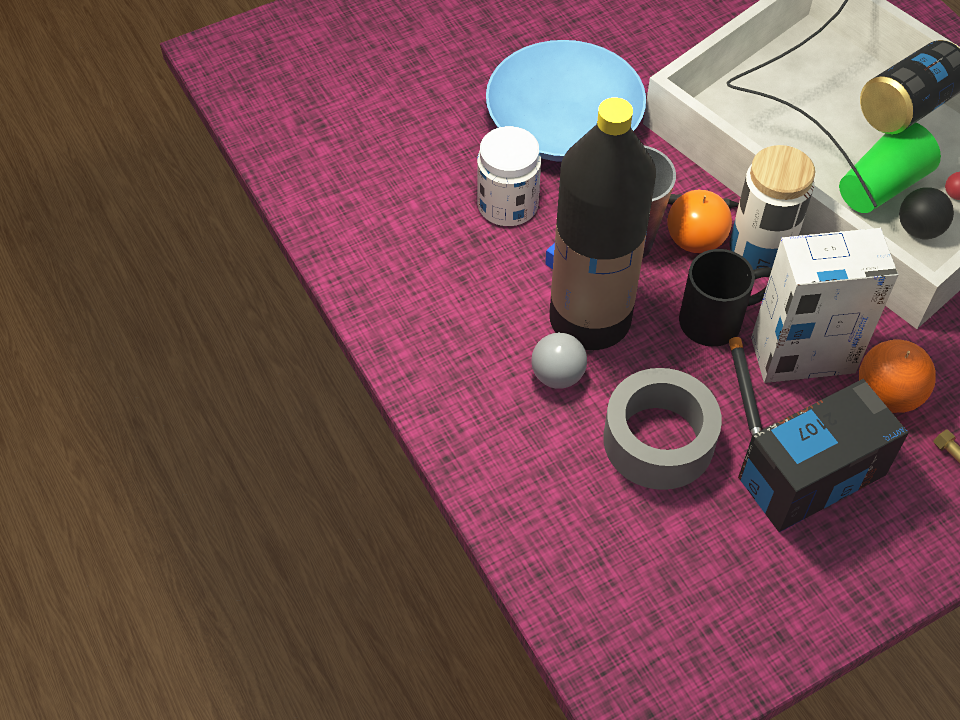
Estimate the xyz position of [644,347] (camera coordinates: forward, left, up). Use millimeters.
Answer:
(1399, -173, 13)

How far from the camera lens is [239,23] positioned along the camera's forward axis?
1.666 meters

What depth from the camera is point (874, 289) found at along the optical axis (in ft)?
4.115

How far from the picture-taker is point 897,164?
1.455 m

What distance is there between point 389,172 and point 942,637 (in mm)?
1250

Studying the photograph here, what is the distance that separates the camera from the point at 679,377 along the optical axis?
1321 mm

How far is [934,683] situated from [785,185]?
3.657 feet

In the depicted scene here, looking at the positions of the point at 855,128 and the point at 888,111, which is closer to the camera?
the point at 888,111

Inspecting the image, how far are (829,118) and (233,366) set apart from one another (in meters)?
1.262

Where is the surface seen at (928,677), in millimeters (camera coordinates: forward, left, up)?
(2121, -714, -505)

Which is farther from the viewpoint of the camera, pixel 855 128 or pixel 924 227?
pixel 855 128

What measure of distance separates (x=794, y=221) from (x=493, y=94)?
0.389 m

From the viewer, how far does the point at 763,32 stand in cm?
161.3

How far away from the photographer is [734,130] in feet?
4.812

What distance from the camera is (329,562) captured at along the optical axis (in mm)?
2229

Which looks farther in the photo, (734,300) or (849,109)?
(849,109)

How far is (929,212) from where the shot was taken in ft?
4.695

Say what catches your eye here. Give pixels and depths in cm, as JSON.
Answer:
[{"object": "ball", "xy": [926, 213], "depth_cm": 143.2}, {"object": "box", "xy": [821, 454], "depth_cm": 123.1}]
